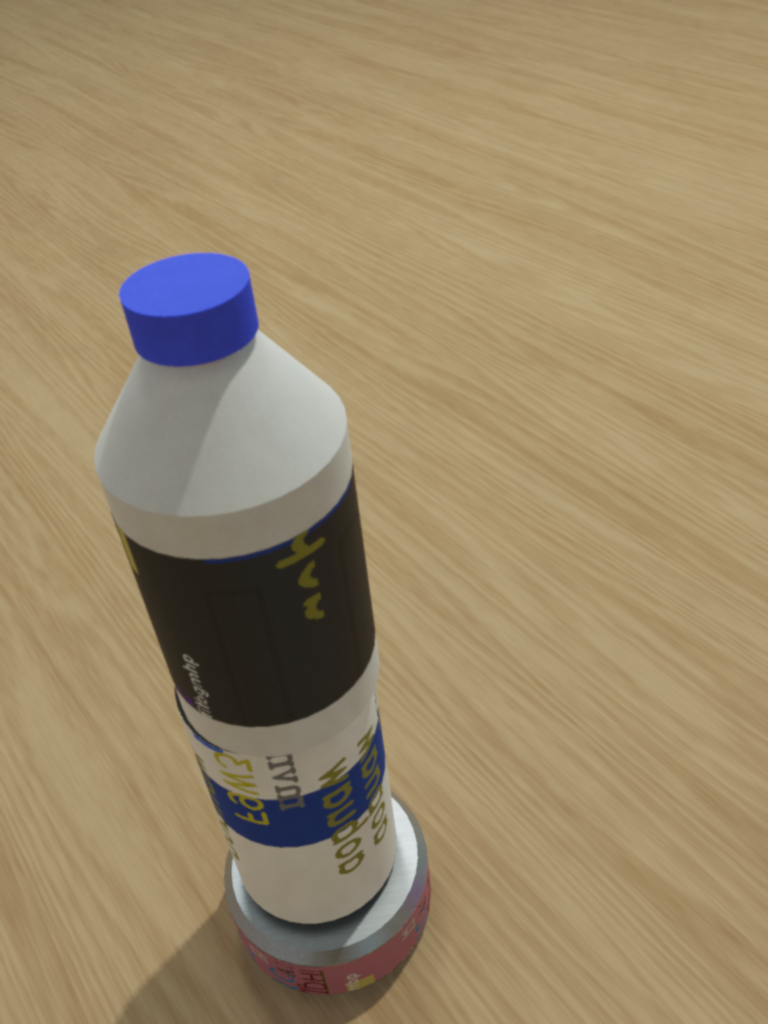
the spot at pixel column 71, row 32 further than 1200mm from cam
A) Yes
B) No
A)
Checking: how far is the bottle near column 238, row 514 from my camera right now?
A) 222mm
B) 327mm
A)
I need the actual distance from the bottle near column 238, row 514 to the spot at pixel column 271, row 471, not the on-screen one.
13mm
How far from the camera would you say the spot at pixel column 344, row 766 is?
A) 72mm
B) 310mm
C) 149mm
B)
